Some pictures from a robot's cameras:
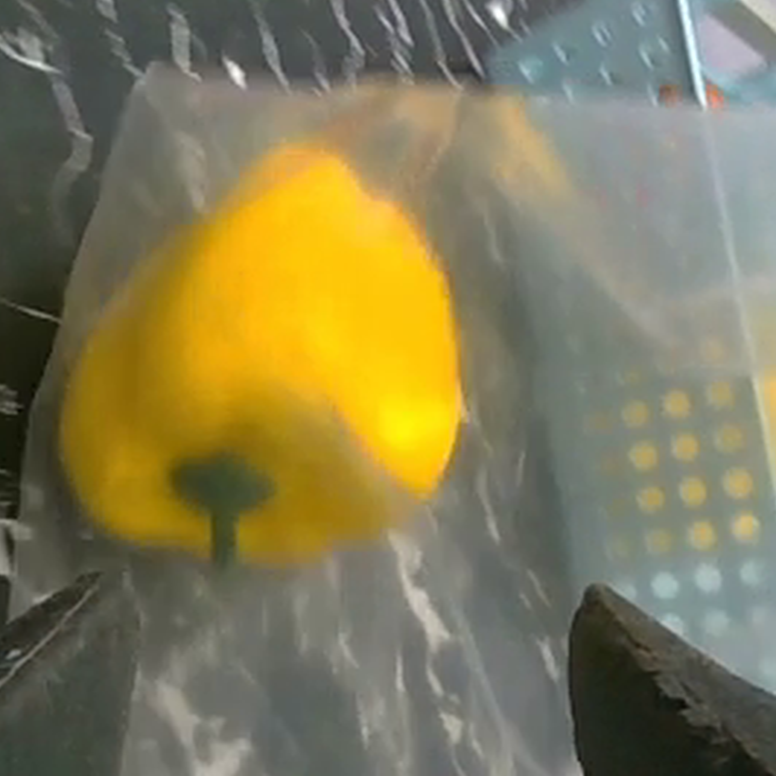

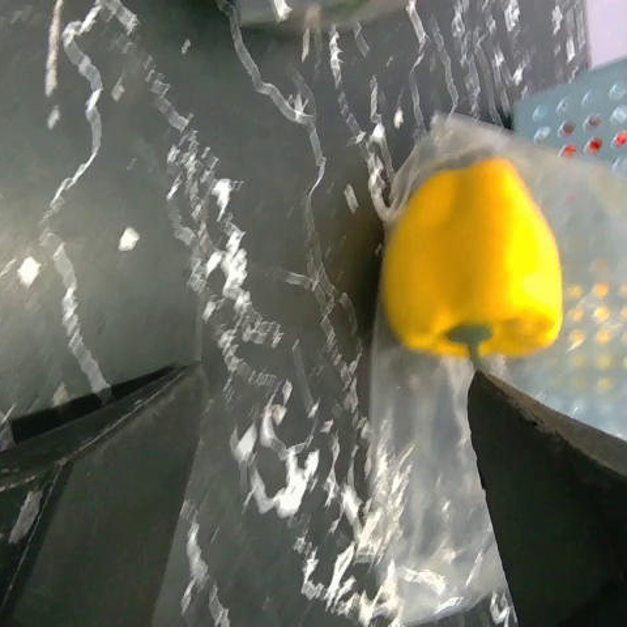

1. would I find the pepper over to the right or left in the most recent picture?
right
